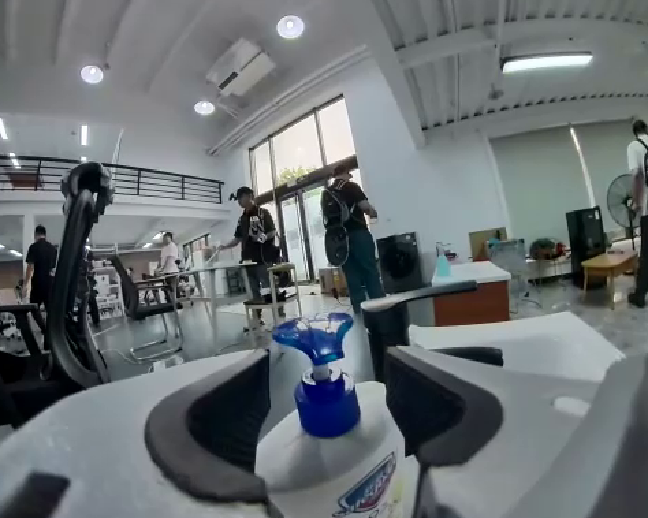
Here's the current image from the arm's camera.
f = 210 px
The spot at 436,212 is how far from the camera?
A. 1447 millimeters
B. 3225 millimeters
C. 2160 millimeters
B.
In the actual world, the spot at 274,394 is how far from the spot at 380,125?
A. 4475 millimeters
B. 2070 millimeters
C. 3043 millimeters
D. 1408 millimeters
A.
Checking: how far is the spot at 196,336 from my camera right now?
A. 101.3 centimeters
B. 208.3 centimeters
B.
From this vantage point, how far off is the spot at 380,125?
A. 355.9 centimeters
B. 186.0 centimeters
A.
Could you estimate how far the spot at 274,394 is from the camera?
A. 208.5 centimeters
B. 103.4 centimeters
B.
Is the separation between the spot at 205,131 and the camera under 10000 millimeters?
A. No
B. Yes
B.
